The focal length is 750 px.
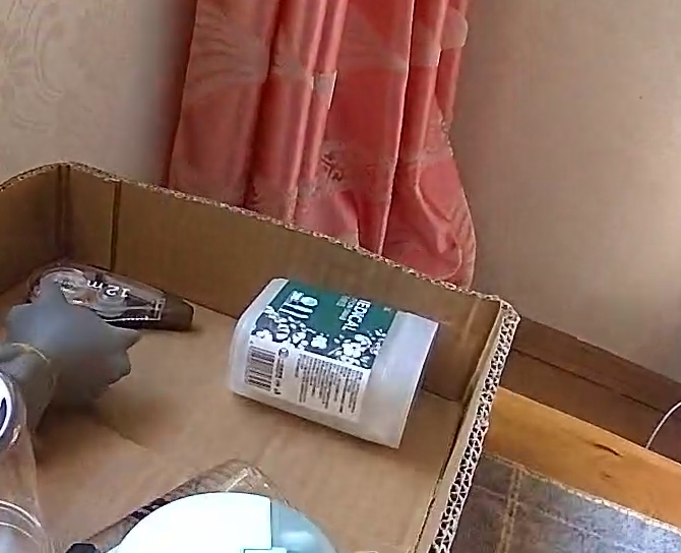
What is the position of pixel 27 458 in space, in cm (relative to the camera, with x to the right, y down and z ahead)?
(-8.7, 5.0, 19.4)

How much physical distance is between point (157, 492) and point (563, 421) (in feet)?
0.770

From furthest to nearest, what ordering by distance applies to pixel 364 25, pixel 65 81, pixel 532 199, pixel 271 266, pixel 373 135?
1. pixel 532 199
2. pixel 373 135
3. pixel 364 25
4. pixel 65 81
5. pixel 271 266

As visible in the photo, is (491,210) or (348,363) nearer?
(348,363)

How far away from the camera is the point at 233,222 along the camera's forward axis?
0.376 metres

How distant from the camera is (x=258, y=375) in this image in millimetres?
325

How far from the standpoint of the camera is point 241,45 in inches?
31.70

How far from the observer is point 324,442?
328 millimetres

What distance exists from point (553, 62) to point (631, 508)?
103.9 centimetres

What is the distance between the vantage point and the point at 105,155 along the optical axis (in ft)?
2.532

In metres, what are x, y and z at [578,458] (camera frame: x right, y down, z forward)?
(0.130, 0.093, 0.385)

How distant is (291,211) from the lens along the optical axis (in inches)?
35.53

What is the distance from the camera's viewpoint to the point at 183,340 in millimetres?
372

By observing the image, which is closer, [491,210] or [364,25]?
[364,25]

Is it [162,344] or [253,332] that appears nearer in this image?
[253,332]

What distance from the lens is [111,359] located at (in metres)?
0.295

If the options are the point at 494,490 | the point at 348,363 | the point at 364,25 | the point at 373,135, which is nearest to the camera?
the point at 348,363

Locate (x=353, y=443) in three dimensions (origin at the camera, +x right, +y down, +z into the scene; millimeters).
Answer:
(6, 74, 332)

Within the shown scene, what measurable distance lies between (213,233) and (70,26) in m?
0.368

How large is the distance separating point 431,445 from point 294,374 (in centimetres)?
7.6

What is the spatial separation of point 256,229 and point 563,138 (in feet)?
3.458

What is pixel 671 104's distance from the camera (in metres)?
1.221

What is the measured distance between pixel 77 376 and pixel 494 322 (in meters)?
0.190
